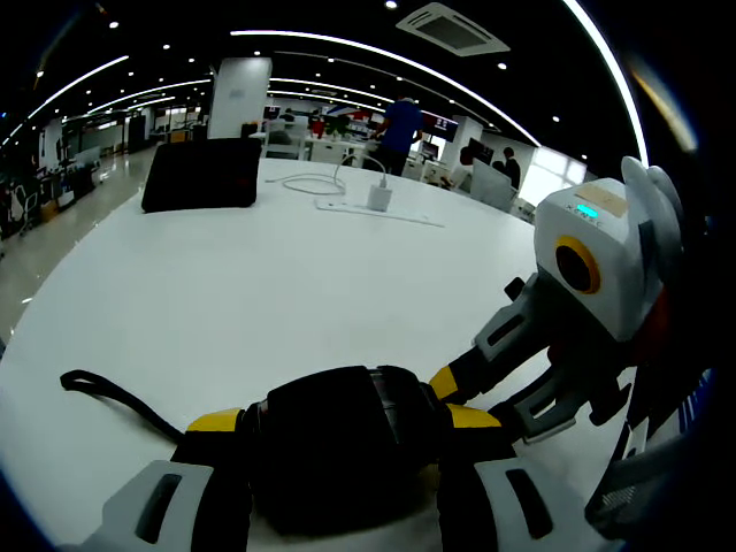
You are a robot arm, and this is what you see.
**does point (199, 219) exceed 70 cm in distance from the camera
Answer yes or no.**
No.

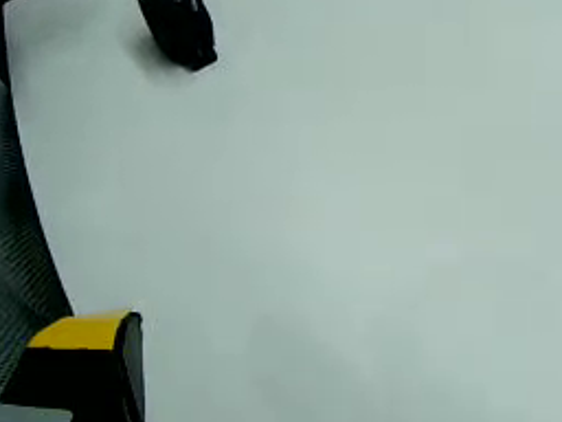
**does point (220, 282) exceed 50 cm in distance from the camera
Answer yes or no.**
No.

